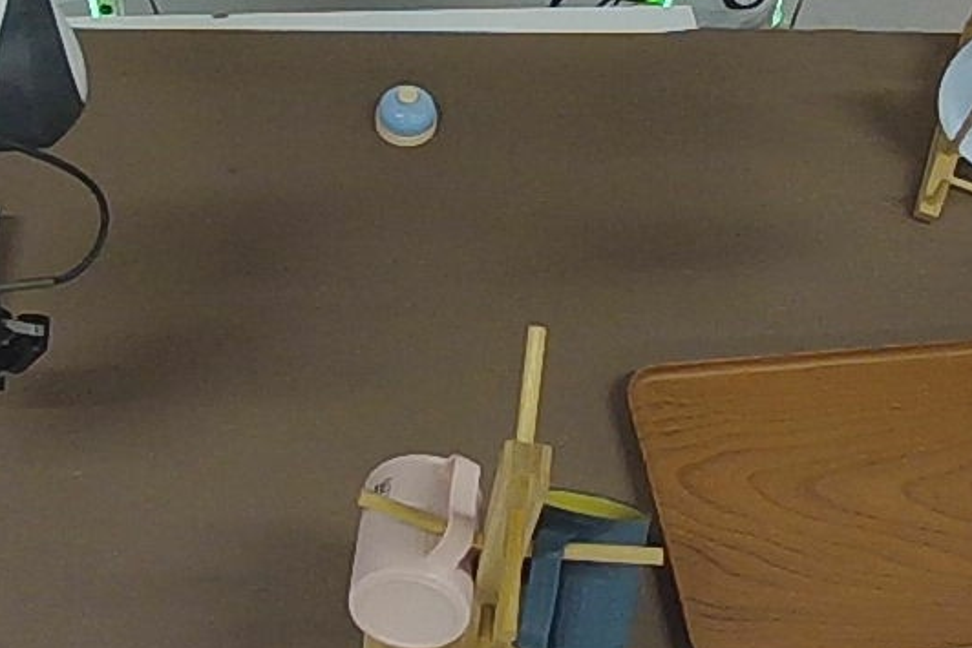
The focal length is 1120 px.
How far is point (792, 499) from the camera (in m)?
0.93
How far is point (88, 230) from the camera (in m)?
1.08
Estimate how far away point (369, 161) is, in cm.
113.8
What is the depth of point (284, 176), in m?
1.13
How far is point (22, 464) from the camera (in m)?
0.94
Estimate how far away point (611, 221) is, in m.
1.10
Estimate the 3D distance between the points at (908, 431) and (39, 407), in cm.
74.9
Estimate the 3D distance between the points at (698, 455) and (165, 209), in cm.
54.5
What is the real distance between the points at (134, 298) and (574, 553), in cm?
52.2
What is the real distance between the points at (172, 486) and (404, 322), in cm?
25.4
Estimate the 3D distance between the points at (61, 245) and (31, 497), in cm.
25.5
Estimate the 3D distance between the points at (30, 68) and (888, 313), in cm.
78.8
